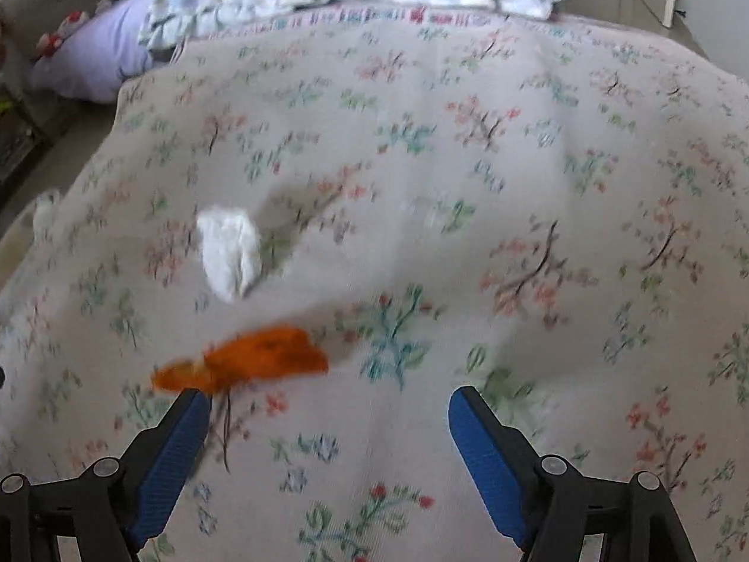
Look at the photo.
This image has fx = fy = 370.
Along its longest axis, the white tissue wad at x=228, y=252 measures 2 inches.
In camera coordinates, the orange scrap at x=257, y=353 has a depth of 6 inches.
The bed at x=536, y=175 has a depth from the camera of 7 inches.
